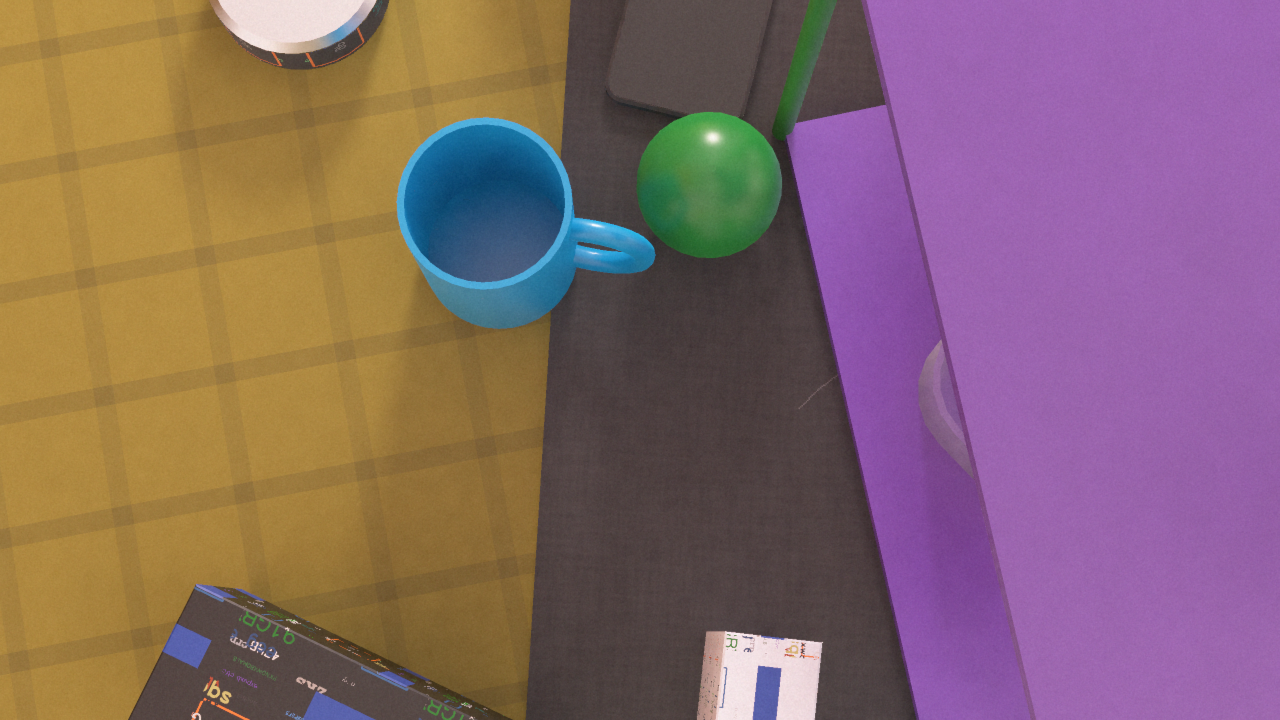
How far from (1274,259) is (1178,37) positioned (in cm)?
8.1

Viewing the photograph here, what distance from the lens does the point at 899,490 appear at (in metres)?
0.907

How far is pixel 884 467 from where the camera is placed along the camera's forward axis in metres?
0.908

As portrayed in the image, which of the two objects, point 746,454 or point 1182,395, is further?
point 746,454

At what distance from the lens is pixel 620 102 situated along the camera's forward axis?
3.064 feet

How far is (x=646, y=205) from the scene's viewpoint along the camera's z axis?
2.911ft

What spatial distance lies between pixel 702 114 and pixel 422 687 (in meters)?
0.283

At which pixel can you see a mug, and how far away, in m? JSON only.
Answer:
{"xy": [502, 224], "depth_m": 0.927}

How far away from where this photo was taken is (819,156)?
928mm

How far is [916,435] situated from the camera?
35.84 inches

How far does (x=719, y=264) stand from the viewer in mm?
930

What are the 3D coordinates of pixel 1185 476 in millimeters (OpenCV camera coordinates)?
(177, 38, 638)

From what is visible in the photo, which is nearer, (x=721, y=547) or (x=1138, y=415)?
(x=1138, y=415)

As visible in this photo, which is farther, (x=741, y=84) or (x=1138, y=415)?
(x=741, y=84)

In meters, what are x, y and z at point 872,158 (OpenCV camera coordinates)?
(0.110, -0.095, 0.928)

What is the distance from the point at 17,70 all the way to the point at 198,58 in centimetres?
8.7

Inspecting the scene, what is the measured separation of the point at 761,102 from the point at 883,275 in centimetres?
10.3

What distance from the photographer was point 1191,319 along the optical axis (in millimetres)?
646
